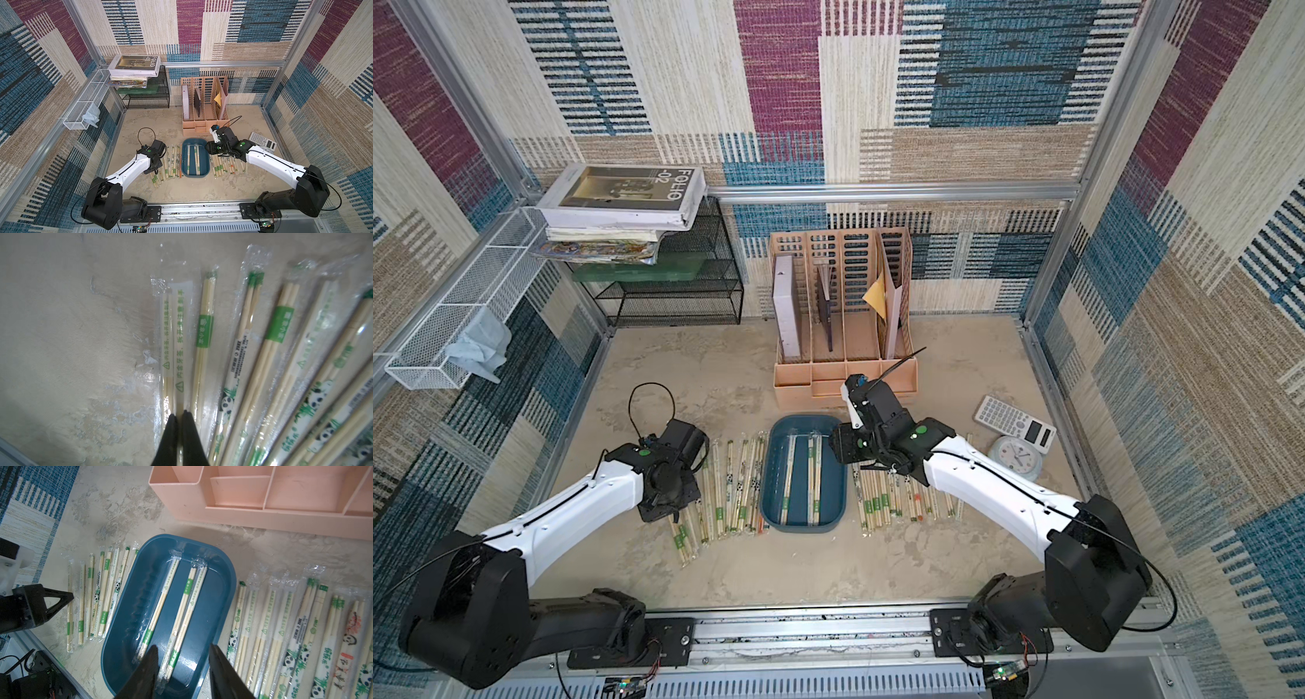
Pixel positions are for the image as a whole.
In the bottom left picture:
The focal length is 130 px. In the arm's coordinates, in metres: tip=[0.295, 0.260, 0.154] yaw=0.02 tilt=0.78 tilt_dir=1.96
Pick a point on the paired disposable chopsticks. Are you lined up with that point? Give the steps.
Paired disposable chopsticks: at (186, 603)
Where the gripper would land if it went straight down: (212, 634)
Offset right in the picture ≈ -0.044 m
Offset up in the picture ≈ 0.050 m
Picture right, in the arm's axes = (cos(yaw), sin(yaw)) = (cos(0.02), sin(0.02)) = (1.000, 0.020)
Picture up, in the arm's axes = (-sin(yaw), cos(yaw)) = (-0.020, 1.000)
Move = offset right × picture right + offset up × picture up = -0.044 × (1.000, 0.020) + 0.050 × (-0.020, 1.000) = (-0.045, 0.049) m
Goal = tip + move = (0.295, 0.260) + (-0.045, 0.049) = (0.250, 0.309) m
Length of the move = √((-0.045)² + 0.049²) = 0.067 m
Lined up (within 0.02 m)? 0.067 ≥ 0.02, so no
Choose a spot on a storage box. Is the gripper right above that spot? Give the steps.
Storage box: at (214, 603)
Where the gripper would land if it went straight down: (212, 634)
Offset right in the picture ≈ 0.006 m
Offset up in the picture ≈ 0.049 m
Picture right, in the arm's axes = (cos(yaw), sin(yaw)) = (cos(0.02), sin(0.02)) = (1.000, 0.020)
Picture up, in the arm's axes = (-sin(yaw), cos(yaw)) = (-0.020, 1.000)
Move = offset right × picture right + offset up × picture up = 0.006 × (1.000, 0.020) + 0.049 × (-0.020, 1.000) = (0.005, 0.049) m
Goal = tip + move = (0.295, 0.260) + (0.005, 0.049) = (0.300, 0.309) m
Length of the move = √(0.005² + 0.049²) = 0.049 m
Lined up (within 0.02 m)? 0.049 ≥ 0.02, so no
